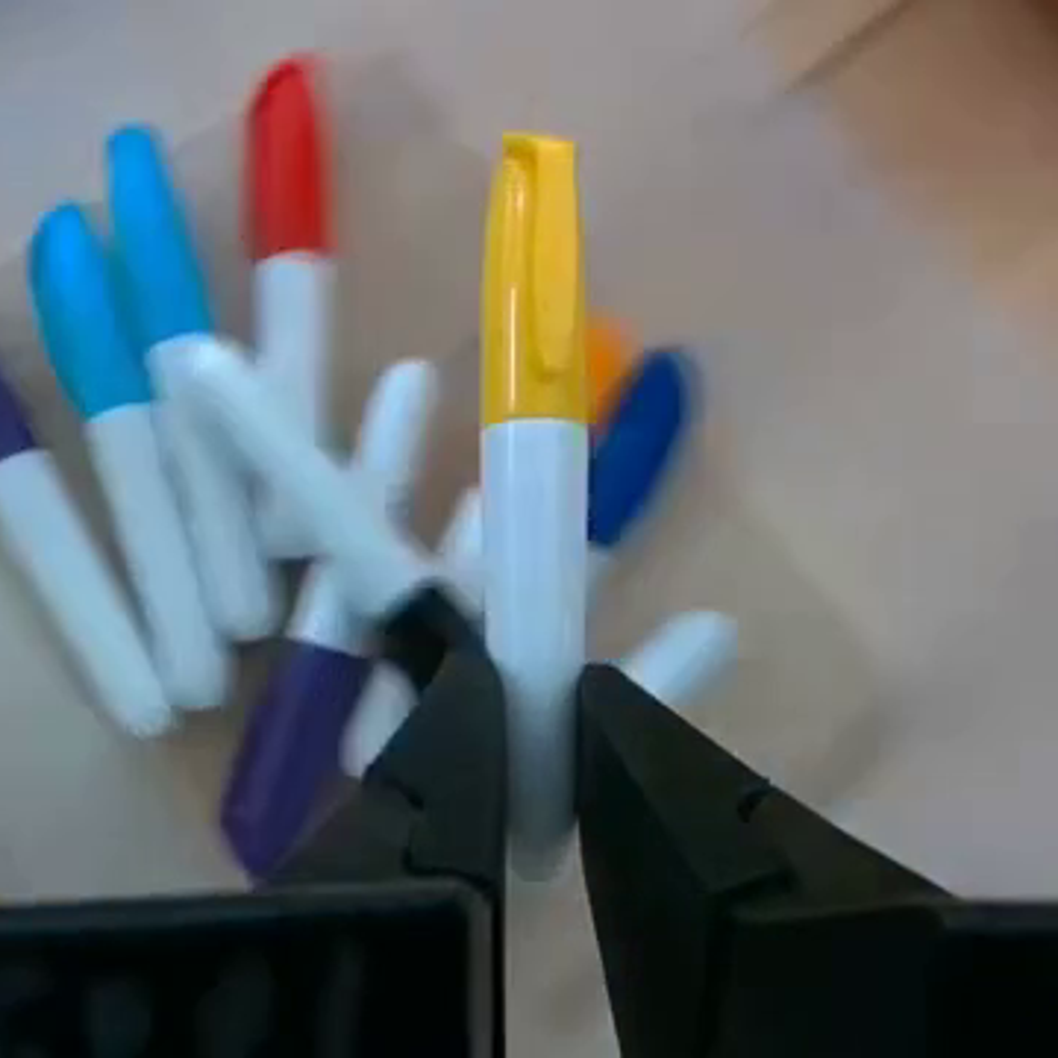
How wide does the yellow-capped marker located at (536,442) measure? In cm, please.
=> Roughly 1.1 cm.
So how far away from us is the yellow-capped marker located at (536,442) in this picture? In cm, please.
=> 10.5 cm, roughly.
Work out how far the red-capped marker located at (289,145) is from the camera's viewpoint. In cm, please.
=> Estimated at 16.3 cm.
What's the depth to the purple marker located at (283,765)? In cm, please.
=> Estimated at 14.4 cm.
